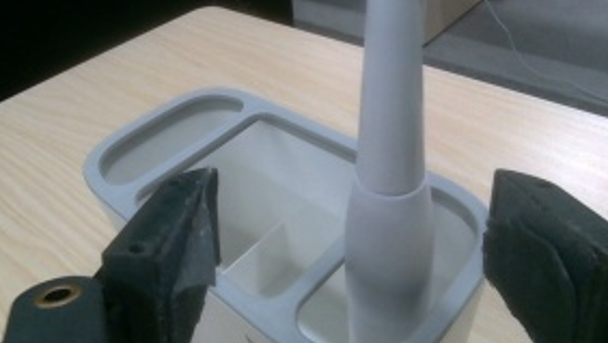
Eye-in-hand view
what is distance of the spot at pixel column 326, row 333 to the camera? 24.0 cm
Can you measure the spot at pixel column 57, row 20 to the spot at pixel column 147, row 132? 83.2 cm
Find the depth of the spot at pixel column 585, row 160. 31.5 cm
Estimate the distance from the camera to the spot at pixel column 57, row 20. 88.2 cm
